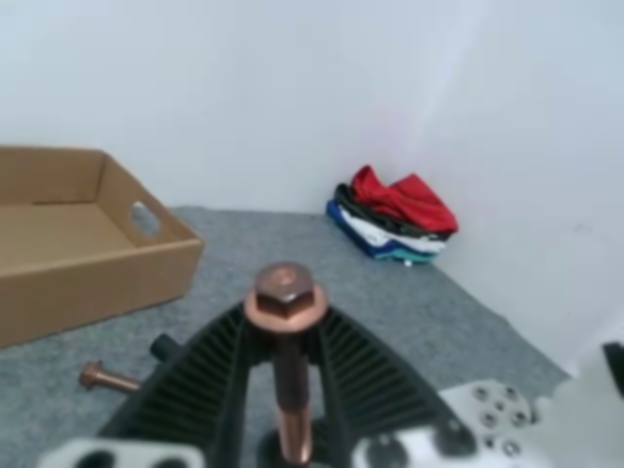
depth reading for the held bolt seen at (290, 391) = 0.133 meters
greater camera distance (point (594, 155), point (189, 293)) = Point (594, 155)
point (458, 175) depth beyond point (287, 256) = 0.166 meters
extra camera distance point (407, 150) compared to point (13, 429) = 0.564 meters
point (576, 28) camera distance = 0.618 meters
